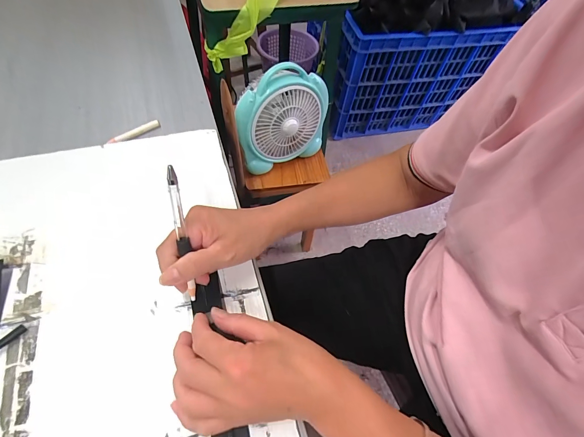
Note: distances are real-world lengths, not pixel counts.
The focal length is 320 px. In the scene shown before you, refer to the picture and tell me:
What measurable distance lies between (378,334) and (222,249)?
32.2 cm

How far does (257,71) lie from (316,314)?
148.8 cm

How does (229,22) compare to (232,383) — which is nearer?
(232,383)

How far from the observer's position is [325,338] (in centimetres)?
50.8

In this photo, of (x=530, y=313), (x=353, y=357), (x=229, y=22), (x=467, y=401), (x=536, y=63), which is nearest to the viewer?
(x=536, y=63)

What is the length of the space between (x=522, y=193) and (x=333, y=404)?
212mm

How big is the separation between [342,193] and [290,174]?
462 millimetres

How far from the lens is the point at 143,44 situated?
1.896 feet

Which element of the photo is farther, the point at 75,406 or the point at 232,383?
the point at 75,406

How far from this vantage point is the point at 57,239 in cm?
34.6

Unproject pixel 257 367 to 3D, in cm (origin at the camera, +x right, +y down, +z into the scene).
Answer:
(-2.6, 11.2, 23.9)

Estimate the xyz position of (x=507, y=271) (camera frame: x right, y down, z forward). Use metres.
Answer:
(0.172, 0.042, 0.253)

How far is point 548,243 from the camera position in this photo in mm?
225

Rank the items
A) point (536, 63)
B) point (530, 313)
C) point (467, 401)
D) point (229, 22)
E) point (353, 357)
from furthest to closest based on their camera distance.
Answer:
point (229, 22) → point (353, 357) → point (467, 401) → point (530, 313) → point (536, 63)

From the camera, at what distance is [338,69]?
4.163 feet

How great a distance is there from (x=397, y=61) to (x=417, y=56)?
80mm

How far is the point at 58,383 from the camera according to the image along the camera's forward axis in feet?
0.920

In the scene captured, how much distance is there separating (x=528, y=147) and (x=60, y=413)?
42.6cm

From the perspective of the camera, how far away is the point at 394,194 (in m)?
0.395

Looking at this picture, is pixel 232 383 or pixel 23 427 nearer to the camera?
pixel 232 383

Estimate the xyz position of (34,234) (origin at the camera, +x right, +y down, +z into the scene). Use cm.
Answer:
(-28.2, 1.8, 34.7)

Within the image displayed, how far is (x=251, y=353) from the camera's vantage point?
9.54 inches

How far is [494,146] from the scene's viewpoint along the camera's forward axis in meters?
0.255
